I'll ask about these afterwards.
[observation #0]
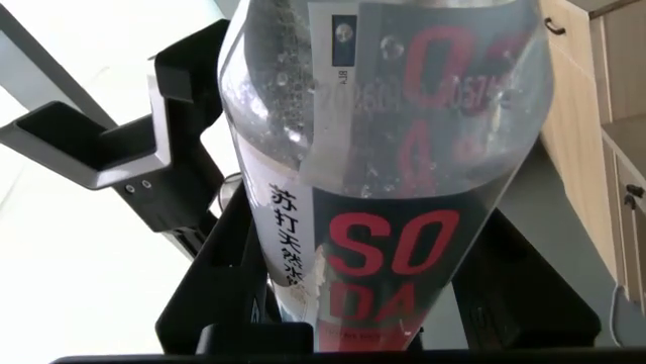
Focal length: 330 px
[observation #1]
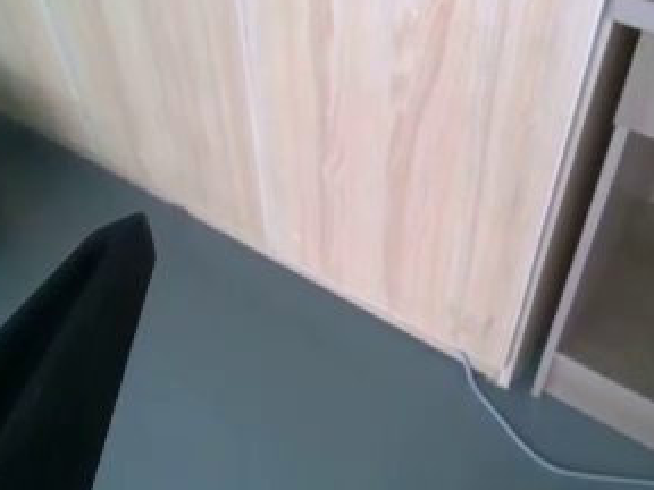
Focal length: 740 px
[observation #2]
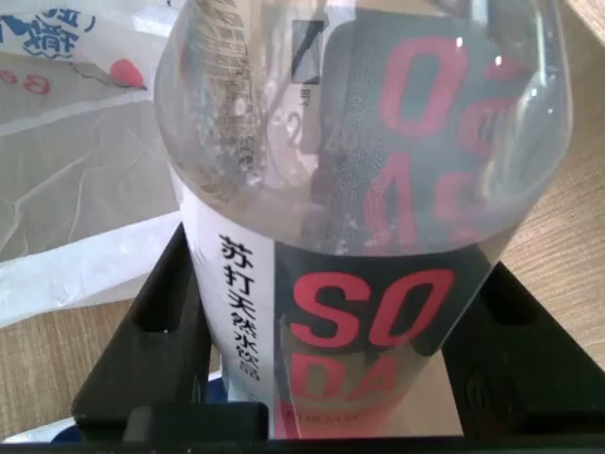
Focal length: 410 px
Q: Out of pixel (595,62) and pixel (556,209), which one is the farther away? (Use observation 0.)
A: Pixel (556,209).
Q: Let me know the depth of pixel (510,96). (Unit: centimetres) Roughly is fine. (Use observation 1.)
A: 77 cm.
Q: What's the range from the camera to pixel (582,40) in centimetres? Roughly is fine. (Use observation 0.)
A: 67 cm.
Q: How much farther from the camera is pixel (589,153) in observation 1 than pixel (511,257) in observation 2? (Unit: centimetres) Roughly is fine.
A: 46 cm.
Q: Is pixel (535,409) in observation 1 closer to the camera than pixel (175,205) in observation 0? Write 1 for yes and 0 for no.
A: 0
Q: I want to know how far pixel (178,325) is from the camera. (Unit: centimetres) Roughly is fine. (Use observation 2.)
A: 8 cm.
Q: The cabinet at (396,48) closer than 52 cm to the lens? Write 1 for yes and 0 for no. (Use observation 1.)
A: 0
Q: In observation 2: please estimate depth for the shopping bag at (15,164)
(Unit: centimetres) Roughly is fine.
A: 24 cm.
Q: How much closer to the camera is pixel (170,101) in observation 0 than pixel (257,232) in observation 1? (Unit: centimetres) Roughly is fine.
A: 99 cm.
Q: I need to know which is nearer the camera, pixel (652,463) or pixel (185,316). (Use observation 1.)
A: Pixel (652,463).
